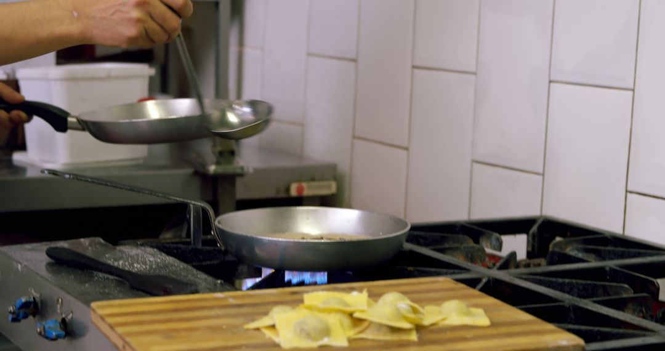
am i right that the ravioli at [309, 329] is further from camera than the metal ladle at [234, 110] Nope
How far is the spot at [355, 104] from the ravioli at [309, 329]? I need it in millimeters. Around 1199 millimeters
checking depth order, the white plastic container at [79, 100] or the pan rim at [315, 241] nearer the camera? The pan rim
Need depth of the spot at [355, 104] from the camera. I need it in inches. Around 99.8 inches
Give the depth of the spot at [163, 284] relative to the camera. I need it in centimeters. Around 155.7 centimeters
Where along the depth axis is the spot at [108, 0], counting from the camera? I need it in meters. Around 1.750 meters
